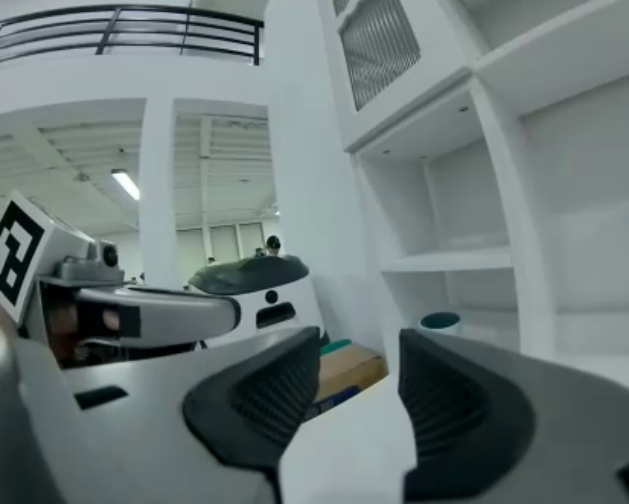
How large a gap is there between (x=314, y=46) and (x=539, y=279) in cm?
138.5

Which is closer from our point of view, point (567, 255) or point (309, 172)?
point (567, 255)

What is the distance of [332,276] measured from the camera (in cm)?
110.3

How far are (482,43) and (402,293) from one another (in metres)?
0.529

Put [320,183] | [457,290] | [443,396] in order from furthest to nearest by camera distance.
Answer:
[320,183], [457,290], [443,396]

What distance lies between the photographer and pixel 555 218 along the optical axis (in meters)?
0.291

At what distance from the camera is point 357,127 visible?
40.2 centimetres

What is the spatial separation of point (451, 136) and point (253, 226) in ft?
15.226

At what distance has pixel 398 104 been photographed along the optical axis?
0.302 m

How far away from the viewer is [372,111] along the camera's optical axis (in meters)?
0.358

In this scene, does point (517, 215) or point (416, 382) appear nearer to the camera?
point (416, 382)

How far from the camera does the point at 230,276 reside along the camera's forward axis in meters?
0.907

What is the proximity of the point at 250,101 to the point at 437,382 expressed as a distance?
2203mm

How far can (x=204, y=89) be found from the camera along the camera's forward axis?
1.559 meters

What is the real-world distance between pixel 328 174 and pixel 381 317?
72.5cm

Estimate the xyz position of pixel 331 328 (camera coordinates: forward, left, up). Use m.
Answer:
(1.202, -0.081, -0.403)

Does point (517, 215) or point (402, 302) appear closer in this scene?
point (517, 215)

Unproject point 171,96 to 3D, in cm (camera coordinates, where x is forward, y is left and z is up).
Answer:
(144.8, 116.4, 114.5)

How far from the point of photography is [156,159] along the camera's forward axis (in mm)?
1422

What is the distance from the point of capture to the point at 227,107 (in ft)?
5.656

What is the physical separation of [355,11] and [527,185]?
49.6 centimetres

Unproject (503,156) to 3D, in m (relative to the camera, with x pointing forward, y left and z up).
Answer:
(0.203, -0.224, 0.112)

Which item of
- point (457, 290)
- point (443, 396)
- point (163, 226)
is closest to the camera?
point (443, 396)
